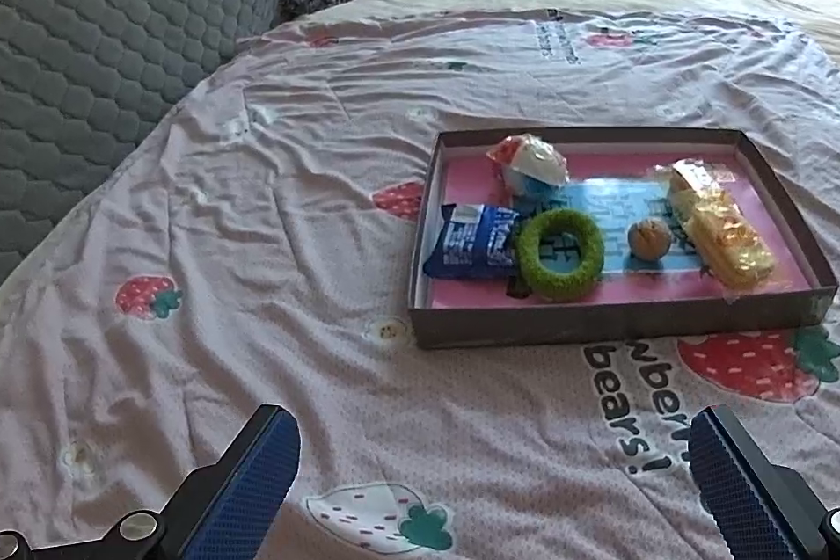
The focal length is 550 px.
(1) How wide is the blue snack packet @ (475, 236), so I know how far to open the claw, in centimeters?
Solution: 5.6
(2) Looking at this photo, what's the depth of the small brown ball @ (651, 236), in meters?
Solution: 0.393
